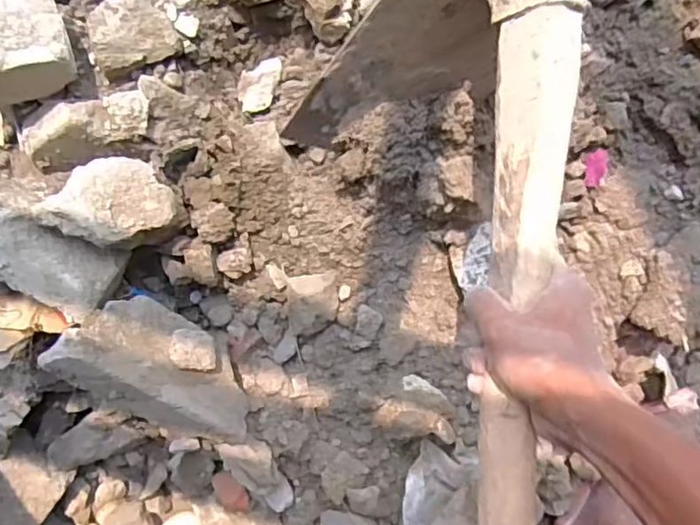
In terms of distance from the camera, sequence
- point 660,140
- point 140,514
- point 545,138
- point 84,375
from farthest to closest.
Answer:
point 140,514, point 660,140, point 84,375, point 545,138

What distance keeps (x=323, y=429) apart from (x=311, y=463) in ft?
0.139

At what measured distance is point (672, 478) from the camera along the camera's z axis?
0.312m

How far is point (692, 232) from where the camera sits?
654 millimetres

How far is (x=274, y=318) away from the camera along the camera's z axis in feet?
2.317

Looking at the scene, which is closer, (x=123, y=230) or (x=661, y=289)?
(x=123, y=230)

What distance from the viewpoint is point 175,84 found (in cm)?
62.1

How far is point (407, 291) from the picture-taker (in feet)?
2.344

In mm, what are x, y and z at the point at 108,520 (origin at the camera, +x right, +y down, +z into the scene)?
(-322, 344, 755)

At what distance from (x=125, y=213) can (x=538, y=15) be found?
0.390 meters

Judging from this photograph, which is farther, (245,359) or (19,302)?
(245,359)

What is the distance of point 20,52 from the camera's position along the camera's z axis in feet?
1.713

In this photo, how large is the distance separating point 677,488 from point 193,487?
1.862 feet

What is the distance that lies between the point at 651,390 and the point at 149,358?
602 mm

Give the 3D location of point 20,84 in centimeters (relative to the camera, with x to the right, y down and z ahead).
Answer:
(-32.1, -17.3, 54.9)

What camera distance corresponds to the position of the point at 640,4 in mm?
609

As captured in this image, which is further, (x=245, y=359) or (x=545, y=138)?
(x=245, y=359)

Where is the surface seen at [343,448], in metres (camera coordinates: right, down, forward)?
(-0.009, 0.228, 0.728)

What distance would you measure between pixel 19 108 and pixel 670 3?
64.9 centimetres

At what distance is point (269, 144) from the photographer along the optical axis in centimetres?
64.0

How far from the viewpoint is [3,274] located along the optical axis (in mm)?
559

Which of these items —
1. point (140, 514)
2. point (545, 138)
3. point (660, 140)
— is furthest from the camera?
point (140, 514)

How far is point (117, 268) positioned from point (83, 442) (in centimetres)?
26.8
